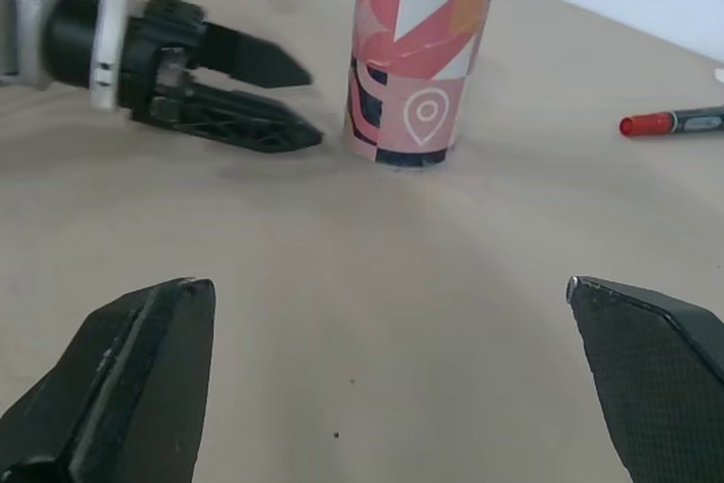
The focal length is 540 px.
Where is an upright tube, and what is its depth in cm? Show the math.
Location: (428, 40)
Opposite edges: (352, 30), (479, 44)
Size in pixels = sqrt((479 - 352)**2 + (44 - 30)**2) = 128 px
Real size ~ 6.5 cm
Depth = focal length * real size / size in pixels = 540 * 6.5 / 128 = 27.4 cm
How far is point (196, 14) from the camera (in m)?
0.271
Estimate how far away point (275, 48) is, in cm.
31.7
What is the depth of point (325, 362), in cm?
18.6
